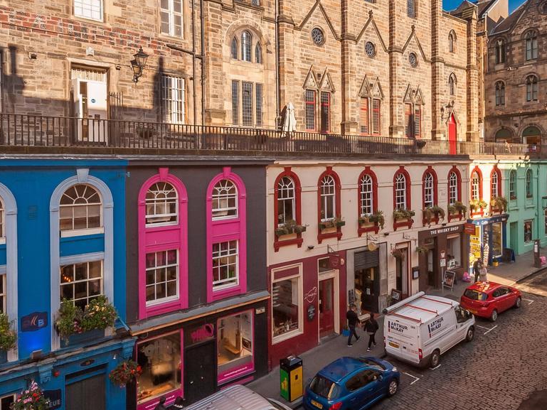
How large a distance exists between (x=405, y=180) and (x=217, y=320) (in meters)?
13.1

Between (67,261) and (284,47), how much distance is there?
52.7 feet

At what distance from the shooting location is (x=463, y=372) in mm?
15370

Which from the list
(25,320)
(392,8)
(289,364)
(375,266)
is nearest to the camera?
(25,320)

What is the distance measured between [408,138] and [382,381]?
58.4 ft

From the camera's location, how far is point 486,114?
44106 millimetres

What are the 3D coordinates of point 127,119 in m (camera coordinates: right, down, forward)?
(-5.76, -3.45, 16.41)

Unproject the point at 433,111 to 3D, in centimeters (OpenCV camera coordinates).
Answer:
(1254, -741, 3125)

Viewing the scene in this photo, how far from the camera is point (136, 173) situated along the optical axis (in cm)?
1284

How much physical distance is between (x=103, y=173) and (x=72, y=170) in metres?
0.83

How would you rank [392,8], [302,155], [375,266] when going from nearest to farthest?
1. [302,155]
2. [375,266]
3. [392,8]

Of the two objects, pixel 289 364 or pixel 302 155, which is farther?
pixel 302 155

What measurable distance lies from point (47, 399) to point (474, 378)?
13.4m

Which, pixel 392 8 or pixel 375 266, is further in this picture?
pixel 392 8

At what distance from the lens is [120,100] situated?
53.8 feet

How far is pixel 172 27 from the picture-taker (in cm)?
1765

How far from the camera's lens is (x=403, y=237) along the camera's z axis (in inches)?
885

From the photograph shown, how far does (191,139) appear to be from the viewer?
16193mm

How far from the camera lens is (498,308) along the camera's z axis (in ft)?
64.0

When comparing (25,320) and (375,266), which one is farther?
(375,266)

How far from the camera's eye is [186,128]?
17190 mm

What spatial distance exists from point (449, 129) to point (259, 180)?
904 inches

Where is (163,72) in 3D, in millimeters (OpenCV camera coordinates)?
(-4664, -5737, 17413)
